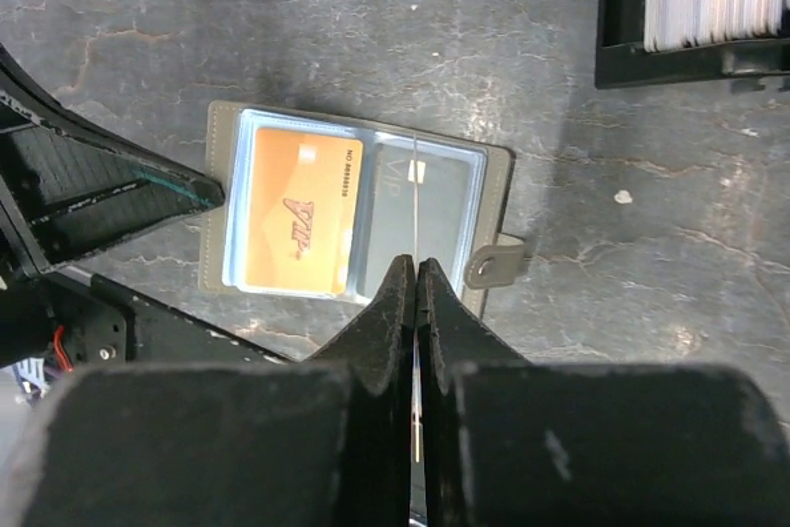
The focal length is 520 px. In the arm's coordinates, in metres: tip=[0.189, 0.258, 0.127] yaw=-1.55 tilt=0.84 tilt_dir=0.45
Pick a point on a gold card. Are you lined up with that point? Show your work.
Gold card: at (306, 175)
Going straight down, the gripper lands at: (517, 214)
Offset right in the image ~ -0.102 m
Offset up in the image ~ 0.019 m
Image right, in the arm's axes = (cos(yaw), sin(yaw)) = (cos(-1.55), sin(-1.55)) = (0.021, -1.000)
Image up, in the arm's axes = (-sin(yaw), cos(yaw)) = (1.000, 0.021)
Move = offset right * image right + offset up * image up = -0.102 * (0.021, -1.000) + 0.019 * (1.000, 0.021) = (0.017, 0.102) m
Target = tip + move = (0.189, 0.258) + (0.017, 0.102) = (0.206, 0.360) m
Length of the move = sqrt(0.017**2 + 0.102**2) = 0.103 m
Lined up (within 0.02 m)? 0.103 >= 0.02, so no
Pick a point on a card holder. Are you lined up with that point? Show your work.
Card holder: at (480, 260)
Going straight down, the gripper lands at: (517, 214)
Offset right in the image ~ -0.012 m
Offset up in the image ~ -0.020 m
Image right, in the arm's axes = (cos(yaw), sin(yaw)) = (cos(-1.55), sin(-1.55)) = (0.021, -1.000)
Image up, in the arm's axes = (-sin(yaw), cos(yaw)) = (1.000, 0.021)
Move = offset right * image right + offset up * image up = -0.012 * (0.021, -1.000) + (-0.020) * (1.000, 0.021) = (-0.020, 0.012) m
Target = tip + move = (0.189, 0.258) + (-0.020, 0.012) = (0.169, 0.270) m
Length of the move = sqrt((-0.020)**2 + 0.012**2) = 0.023 m
Lined up (within 0.02 m)? 0.023 >= 0.02, so no
